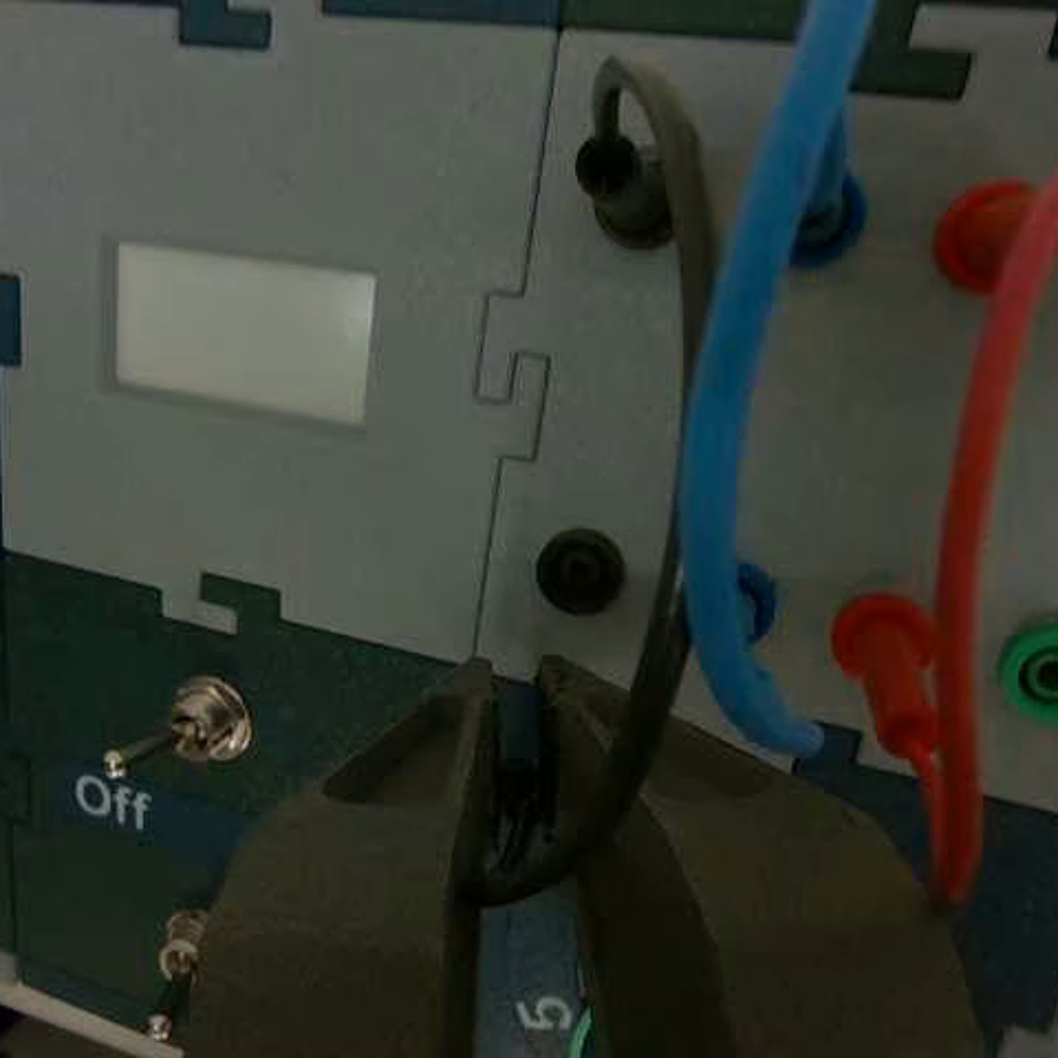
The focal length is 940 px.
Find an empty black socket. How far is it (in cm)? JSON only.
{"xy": [578, 569], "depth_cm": 14.7}
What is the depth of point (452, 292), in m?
0.144
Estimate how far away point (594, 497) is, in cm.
14.5
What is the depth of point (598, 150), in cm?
10.4
